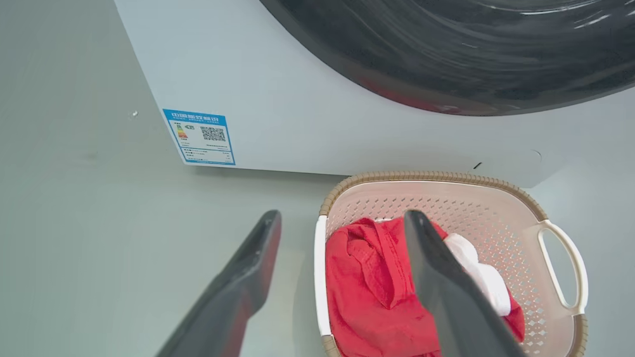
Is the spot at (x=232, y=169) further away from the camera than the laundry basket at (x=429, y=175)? yes
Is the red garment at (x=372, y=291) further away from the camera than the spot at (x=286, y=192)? no
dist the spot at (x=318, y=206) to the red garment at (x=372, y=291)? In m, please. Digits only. 0.171
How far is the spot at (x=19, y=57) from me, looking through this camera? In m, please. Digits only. 0.567
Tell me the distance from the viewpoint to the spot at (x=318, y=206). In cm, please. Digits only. 49.3
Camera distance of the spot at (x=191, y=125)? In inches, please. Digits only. 15.6
